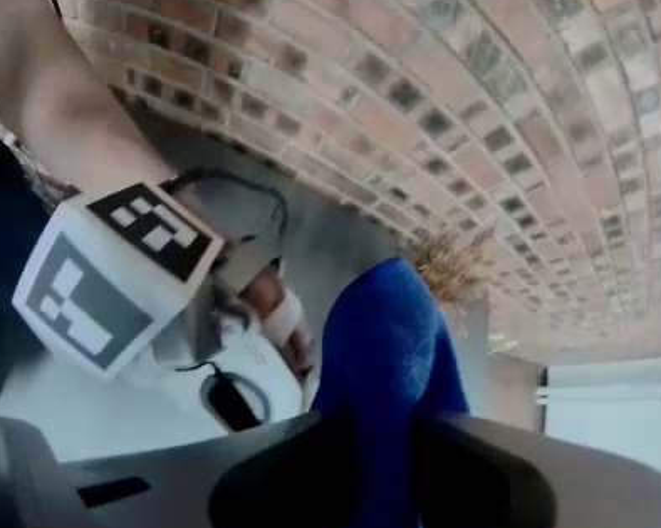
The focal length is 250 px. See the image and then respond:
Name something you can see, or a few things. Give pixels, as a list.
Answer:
- cloth (385, 361)

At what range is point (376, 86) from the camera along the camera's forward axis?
0.34 meters

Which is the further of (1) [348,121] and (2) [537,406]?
(2) [537,406]

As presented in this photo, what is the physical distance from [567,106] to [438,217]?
36.5cm

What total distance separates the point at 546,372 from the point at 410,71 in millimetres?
3922

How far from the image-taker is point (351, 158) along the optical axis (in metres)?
0.49

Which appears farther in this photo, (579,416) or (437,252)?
(579,416)

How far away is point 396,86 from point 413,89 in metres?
0.03

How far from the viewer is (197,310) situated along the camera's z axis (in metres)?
0.11

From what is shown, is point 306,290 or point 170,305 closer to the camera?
point 170,305

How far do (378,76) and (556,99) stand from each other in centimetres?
26.7

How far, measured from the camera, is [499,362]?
2.02 m

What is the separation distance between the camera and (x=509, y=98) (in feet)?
0.91

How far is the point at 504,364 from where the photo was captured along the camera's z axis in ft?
6.76

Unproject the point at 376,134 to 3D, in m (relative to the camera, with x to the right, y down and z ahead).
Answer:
(0.076, -0.232, 0.423)

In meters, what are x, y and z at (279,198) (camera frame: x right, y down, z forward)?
(-0.111, -0.140, 0.544)

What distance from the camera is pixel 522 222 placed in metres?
0.49

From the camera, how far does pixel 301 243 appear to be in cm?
54.0
